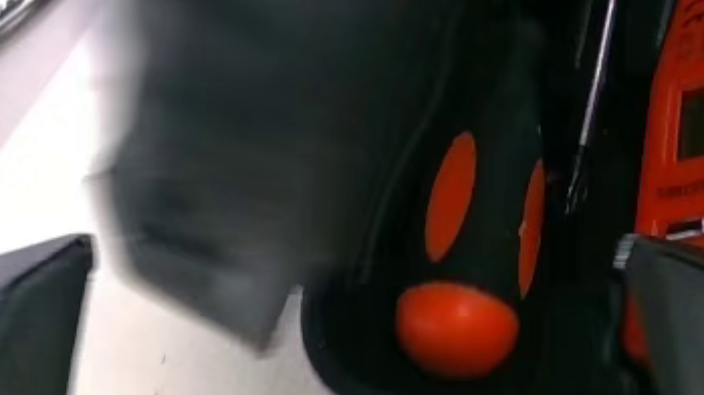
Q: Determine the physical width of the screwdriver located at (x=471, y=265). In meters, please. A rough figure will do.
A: Around 0.02 meters across.
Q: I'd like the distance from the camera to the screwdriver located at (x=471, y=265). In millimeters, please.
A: 129 millimeters, roughly.
